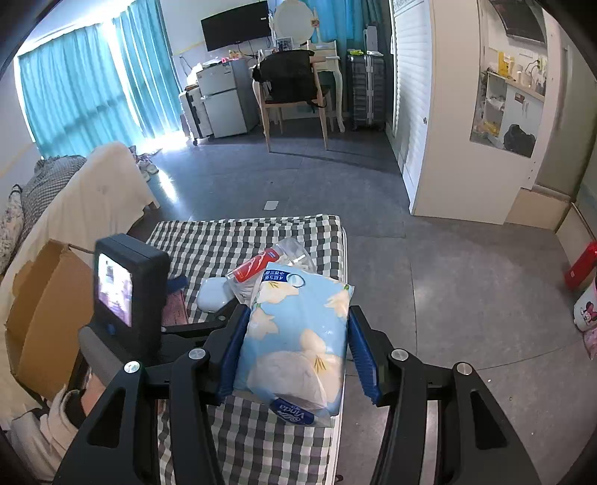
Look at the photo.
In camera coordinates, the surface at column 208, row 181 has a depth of 1.57 meters.
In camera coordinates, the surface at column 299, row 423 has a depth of 0.08 meters.
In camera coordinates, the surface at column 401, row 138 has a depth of 1.27 meters.
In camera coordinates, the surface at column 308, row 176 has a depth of 1.39 meters.
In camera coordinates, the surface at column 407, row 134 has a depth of 1.11 meters.
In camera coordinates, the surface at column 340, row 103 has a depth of 1.66 meters.
